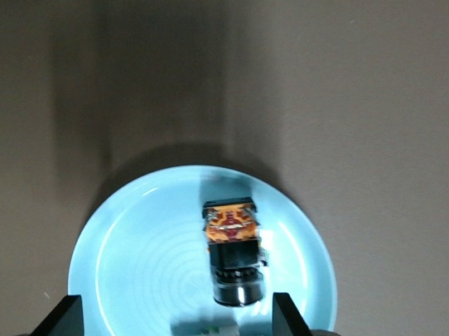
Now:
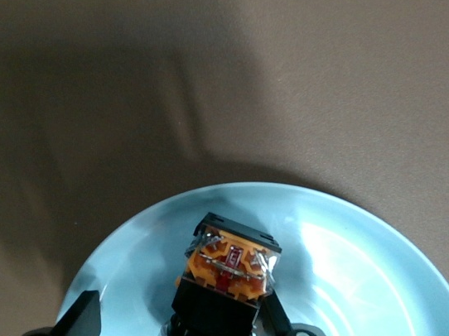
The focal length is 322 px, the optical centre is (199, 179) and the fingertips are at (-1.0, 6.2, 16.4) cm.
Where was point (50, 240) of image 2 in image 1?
[94, 170]
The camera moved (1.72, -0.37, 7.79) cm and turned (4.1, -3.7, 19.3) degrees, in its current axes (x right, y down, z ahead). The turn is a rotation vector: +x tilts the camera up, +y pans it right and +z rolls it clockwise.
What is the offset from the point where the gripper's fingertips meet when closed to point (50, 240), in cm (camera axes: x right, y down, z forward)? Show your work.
In image 1: (94, 170)
Lens distortion: small
Corrected for the turn = (94, 170) rotated by (-4.1, 3.7, -19.3) degrees = (122, 224)
Disparity in x = 122 − 50 = 72 px
Pixels from centre = 122 − 199 = -77 px
Depth = (focal length × move right − pixels from centre × move ahead) ÷ disparity = (322 × 1.72 − (-77) × 7.79) ÷ 72 = (553.84 − (-599.83)) ÷ 72 = 1153.67 ÷ 72 = 16.0 cm
Right of the camera = (x − centre x) × depth ÷ focal length = (50 − 199) × 16.0 ÷ 322 = -7.4 cm
Down from the camera = (y − centre y) × depth ÷ focal length = (240 − 179) × 16.0 ÷ 322 = 3.0 cm
From the fingertips = (right, down, depth) − fingertips = (-7.4, 3.0, 16.0) − (-1.0, 6.2, 16.4) = (-6.4, -3.2, -0.4) cm
Between the fingers? no
